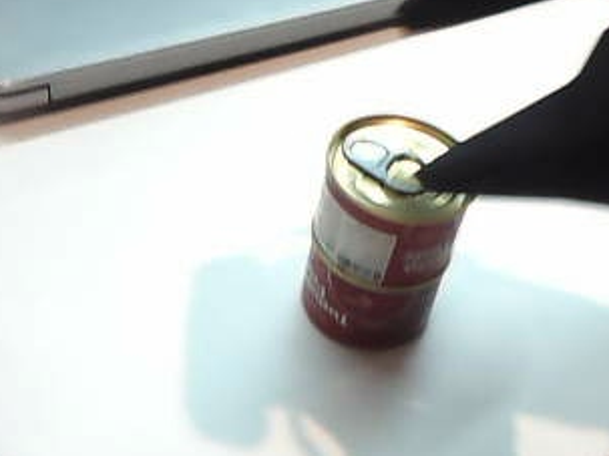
Operator: Find the distance between the spot at pixel (398, 424) and the camera.
[a] 63.8cm [b] 32.8cm
Robot: b
Operator: Calculate the distance from the spot at pixel (121, 13) to the spot at pixel (505, 71).
[a] 12.7cm [b] 20.5cm [c] 7.8cm [d] 4.8cm
Robot: b
Operator: Camera-to-spot at pixel (505, 71) range?
[a] 49.8cm [b] 33.5cm
Robot: a
Operator: Find which of the spot at pixel (121, 13) and the spot at pixel (75, 246) lies farther from the camera.
[a] the spot at pixel (75, 246) [b] the spot at pixel (121, 13)
Robot: b
Operator: Estimate depth: the spot at pixel (433, 111).
[a] 130.0cm [b] 46.3cm [c] 217.8cm [d] 77.5cm
Robot: b
